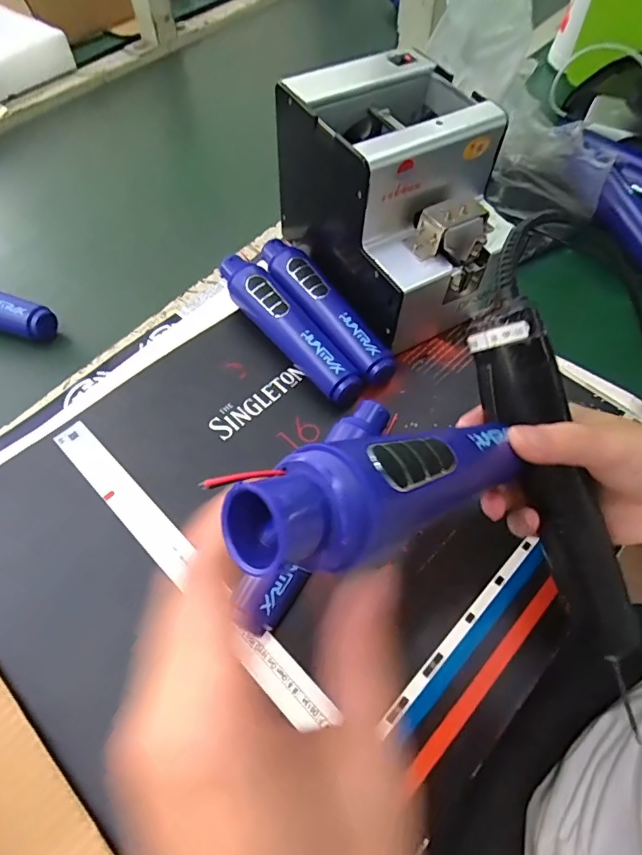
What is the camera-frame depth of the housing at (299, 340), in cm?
41.6
